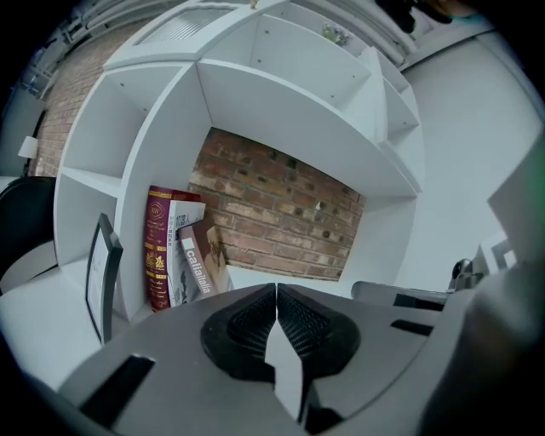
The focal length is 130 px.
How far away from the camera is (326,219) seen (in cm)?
56.6

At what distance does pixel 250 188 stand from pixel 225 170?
116mm

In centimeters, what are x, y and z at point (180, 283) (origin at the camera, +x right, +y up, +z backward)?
(-20.4, -14.3, -23.0)

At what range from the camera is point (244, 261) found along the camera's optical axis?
1.614ft

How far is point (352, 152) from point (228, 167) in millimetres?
405

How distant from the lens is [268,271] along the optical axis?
20.53 inches

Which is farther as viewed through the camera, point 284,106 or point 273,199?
point 273,199

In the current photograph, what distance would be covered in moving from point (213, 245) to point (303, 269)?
16.53 inches

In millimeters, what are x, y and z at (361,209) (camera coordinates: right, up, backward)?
(473, 49, -619)

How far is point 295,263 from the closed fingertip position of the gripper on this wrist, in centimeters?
47.0

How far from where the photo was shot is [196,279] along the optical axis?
0.727ft

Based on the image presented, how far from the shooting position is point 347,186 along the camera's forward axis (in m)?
0.581

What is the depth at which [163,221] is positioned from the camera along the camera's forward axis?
186 millimetres

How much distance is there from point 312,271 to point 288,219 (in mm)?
285

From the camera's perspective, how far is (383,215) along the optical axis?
43.2 cm

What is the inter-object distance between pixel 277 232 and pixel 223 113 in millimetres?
437

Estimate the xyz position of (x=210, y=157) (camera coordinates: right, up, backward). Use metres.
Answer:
(-0.233, 0.225, -0.422)

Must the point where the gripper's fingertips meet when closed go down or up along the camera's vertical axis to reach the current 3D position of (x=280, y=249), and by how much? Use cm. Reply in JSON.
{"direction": "down", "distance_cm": 7.6}

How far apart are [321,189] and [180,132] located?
531mm

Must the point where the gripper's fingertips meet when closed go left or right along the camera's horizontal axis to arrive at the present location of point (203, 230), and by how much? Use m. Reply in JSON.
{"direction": "left", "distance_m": 0.169}

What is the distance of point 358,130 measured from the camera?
20.6cm

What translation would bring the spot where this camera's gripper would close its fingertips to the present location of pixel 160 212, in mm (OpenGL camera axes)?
(-205, 65, -72)

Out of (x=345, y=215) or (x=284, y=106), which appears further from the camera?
(x=345, y=215)

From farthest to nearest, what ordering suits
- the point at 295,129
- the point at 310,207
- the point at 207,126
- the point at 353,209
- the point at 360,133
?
the point at 353,209, the point at 310,207, the point at 207,126, the point at 295,129, the point at 360,133

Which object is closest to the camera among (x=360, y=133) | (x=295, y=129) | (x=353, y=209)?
(x=360, y=133)

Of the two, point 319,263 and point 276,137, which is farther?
point 319,263

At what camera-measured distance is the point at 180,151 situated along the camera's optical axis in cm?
23.6
